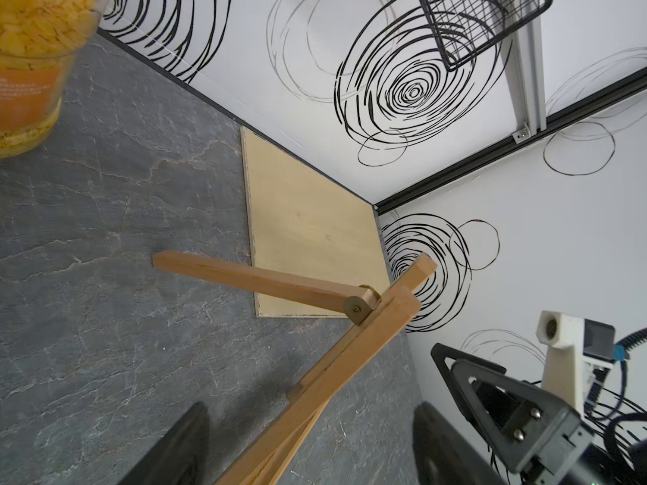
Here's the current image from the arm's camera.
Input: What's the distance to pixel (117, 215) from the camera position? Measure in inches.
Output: Looks like 11.2 in.
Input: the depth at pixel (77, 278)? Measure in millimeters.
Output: It's 241 mm away.
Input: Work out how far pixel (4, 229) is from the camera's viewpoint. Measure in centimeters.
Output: Pixel (4, 229) sits about 21.4 cm away.
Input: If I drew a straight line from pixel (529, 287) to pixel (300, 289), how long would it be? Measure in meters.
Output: Looks like 0.660 m.
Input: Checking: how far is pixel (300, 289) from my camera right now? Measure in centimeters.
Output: Somewhere near 22.3 cm.
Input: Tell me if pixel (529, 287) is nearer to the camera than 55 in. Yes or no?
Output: yes
